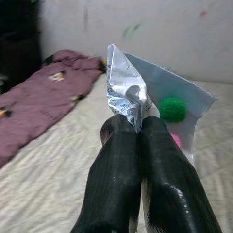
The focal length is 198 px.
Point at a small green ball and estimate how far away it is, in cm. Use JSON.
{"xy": [172, 108], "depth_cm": 13.4}
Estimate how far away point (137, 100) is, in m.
0.094
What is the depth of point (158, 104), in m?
0.138
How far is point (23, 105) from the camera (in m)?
0.914
